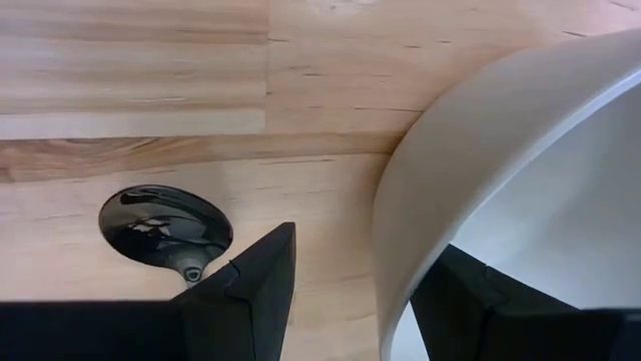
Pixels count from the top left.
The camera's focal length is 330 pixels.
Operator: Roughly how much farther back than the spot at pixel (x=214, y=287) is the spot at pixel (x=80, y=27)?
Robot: About 2.5 centimetres.
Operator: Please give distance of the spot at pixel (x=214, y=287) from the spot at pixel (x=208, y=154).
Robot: About 6.8 centimetres.
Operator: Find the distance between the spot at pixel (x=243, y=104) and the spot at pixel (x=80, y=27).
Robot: About 4.9 centimetres.
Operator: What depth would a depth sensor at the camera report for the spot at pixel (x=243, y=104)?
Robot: About 11.4 centimetres.
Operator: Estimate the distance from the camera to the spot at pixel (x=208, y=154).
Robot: About 12.1 centimetres.
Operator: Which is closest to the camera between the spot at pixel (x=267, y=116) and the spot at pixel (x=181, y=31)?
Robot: The spot at pixel (x=181, y=31).
